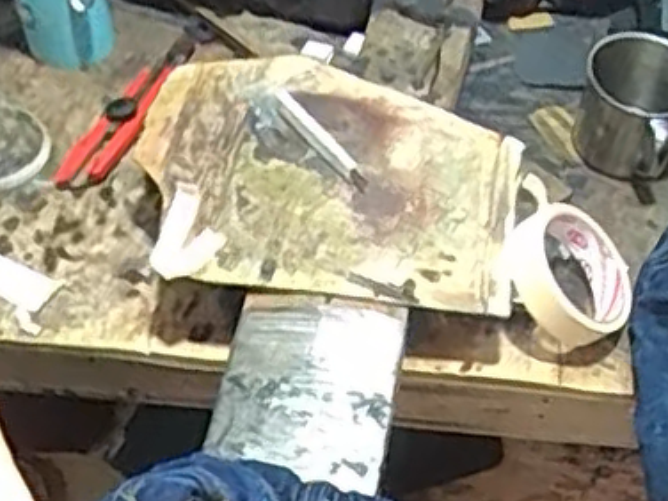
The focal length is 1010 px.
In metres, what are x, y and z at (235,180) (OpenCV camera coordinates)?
(-0.060, -0.043, 0.666)

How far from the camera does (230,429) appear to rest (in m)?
0.562

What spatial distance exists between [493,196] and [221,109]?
0.190 meters

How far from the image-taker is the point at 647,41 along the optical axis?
73.7cm

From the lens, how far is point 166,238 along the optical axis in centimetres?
63.4

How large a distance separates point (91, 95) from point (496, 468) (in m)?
0.905

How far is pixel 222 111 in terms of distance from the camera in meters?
0.704

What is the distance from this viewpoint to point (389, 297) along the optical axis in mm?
610

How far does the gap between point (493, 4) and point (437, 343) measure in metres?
0.349

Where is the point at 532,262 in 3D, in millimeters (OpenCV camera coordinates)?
(125, 7, 633)

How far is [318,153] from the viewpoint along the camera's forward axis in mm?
676

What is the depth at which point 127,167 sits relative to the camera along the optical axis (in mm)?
752

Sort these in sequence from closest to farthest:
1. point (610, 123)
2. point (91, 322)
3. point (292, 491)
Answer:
point (292, 491) → point (91, 322) → point (610, 123)

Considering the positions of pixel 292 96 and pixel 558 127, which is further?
pixel 558 127

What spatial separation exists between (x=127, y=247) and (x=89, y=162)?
8.1cm

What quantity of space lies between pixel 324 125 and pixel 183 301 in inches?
5.82

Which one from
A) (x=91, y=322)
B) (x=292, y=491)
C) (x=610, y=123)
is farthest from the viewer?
(x=610, y=123)

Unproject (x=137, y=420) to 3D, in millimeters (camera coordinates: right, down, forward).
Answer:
(-136, 121, 736)

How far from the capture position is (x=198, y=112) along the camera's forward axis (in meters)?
0.705

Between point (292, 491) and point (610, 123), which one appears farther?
point (610, 123)

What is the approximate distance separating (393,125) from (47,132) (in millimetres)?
260

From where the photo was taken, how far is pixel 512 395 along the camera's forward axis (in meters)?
0.656

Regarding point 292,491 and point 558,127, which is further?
point 558,127
